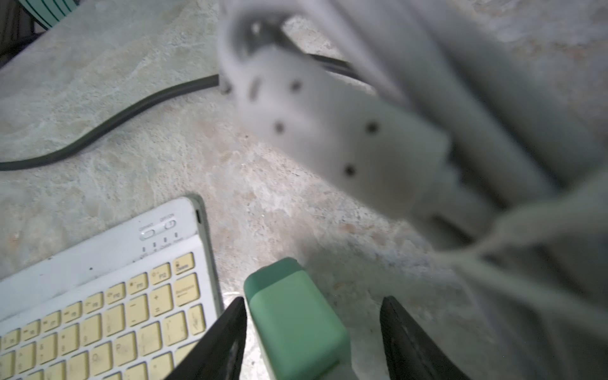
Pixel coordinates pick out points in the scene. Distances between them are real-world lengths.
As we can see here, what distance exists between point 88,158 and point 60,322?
110 millimetres

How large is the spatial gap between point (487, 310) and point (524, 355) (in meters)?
0.020

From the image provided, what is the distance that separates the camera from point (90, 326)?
0.133 m

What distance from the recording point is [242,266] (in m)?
0.126

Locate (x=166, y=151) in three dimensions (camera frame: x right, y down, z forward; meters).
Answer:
(-0.105, -0.025, 0.157)

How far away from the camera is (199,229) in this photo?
13.4 cm

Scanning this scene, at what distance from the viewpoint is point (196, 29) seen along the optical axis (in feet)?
0.597

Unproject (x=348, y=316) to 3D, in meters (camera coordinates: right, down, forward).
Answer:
(0.020, 0.062, 0.110)

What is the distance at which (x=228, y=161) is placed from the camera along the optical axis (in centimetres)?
14.5

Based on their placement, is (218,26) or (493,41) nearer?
(493,41)

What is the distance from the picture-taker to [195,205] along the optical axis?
0.455 ft

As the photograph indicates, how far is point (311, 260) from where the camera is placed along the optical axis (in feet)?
0.391

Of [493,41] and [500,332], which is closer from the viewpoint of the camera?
[500,332]

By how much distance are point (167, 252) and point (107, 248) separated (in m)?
0.047

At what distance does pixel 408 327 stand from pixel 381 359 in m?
0.043

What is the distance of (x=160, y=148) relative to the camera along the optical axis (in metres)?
0.159

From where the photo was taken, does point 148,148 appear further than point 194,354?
Yes
